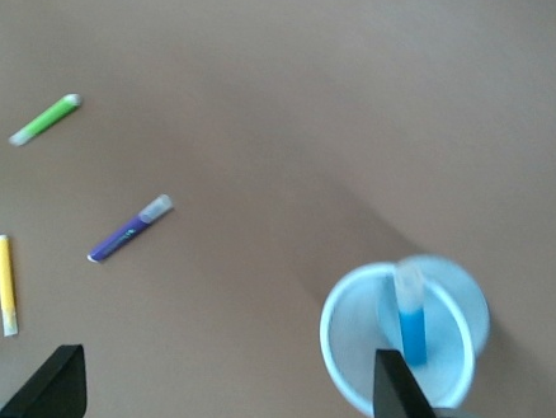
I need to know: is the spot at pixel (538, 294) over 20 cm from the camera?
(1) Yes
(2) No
1
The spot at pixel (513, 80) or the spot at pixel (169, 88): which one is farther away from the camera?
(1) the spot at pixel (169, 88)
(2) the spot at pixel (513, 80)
1
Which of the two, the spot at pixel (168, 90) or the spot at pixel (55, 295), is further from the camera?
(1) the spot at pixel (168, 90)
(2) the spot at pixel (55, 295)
2
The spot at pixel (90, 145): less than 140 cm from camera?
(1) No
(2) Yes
2
